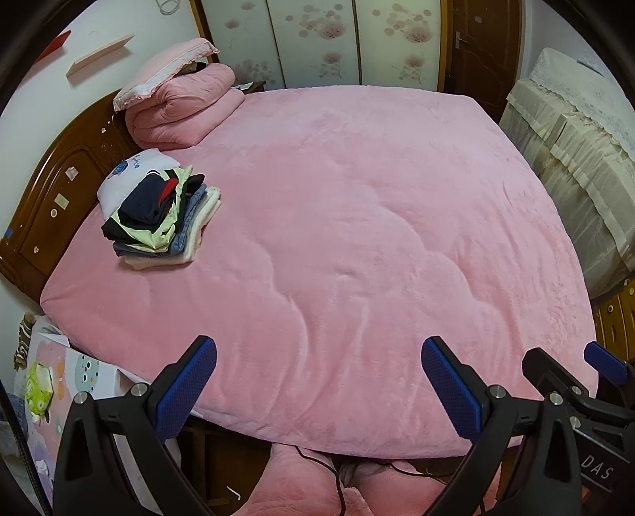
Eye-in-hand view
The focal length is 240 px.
Could you estimate how far the rolled pink quilt near <179, 107> is from the camera (metres)? 0.898 metres
Who's closer to the camera, the pink plush bed cover near <357, 222> or the white pillow near <123, 179>? the pink plush bed cover
In terms of distance from the camera, does pixel <387, 280> exceed pixel <317, 389>? yes
Would pixel <180, 122> be more than 0.69 metres from the camera in this shot? yes
How far is pixel <178, 171> from me, looking through this camera (metres)? 0.656 metres
